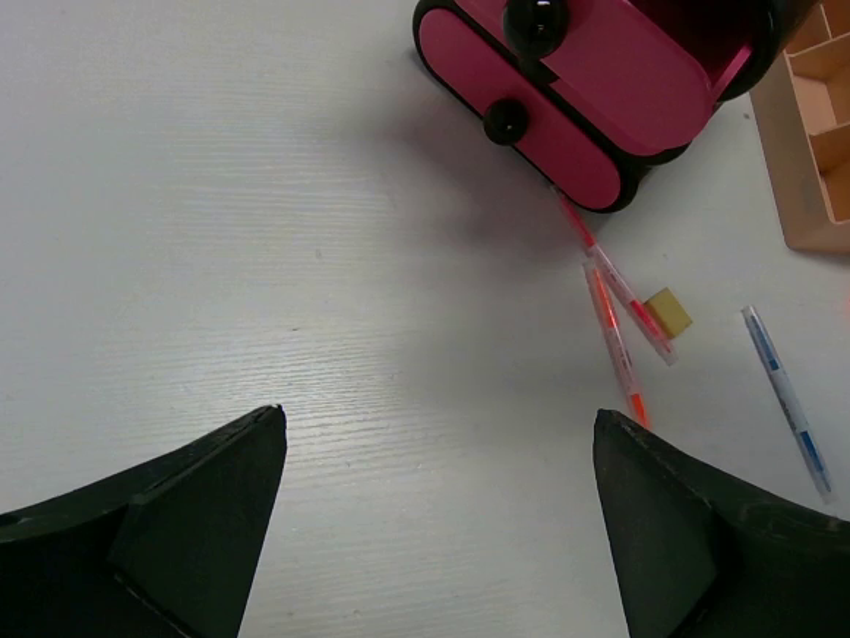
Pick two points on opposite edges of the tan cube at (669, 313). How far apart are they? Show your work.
Physical span: about 3.3 cm
Endpoints: (655, 294), (682, 331)
Apparent span = sqrt((682 - 655)^2 + (331 - 294)^2) = 46 px
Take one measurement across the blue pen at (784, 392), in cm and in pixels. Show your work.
Physical span: about 14.9 cm
Endpoints: (748, 308), (830, 497)
Apparent span = sqrt((830 - 748)^2 + (497 - 308)^2) = 206 px
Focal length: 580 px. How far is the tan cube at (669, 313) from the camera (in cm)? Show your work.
Depth = focal length * physical span / apparent span = 580 * 3.3 / 46 = 41.6 cm
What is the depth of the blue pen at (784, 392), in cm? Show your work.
Depth = focal length * physical span / apparent span = 580 * 14.9 / 206 = 42.0 cm
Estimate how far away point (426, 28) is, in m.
0.392
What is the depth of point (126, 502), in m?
0.084
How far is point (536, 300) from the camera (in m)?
0.392
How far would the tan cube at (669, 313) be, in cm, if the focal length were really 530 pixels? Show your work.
Depth = focal length * physical span / apparent span = 530 * 3.3 / 46 = 38.0 cm
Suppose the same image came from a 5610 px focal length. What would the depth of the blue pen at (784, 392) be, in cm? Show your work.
Depth = focal length * physical span / apparent span = 5610 * 14.9 / 206 = 405.8 cm
